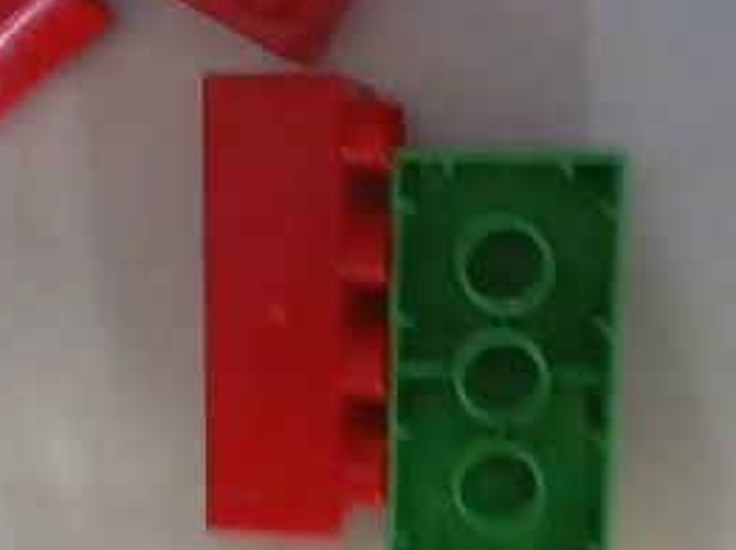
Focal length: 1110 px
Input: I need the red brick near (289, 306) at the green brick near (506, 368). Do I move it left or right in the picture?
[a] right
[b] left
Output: a
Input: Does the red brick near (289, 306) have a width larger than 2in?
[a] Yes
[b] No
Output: b
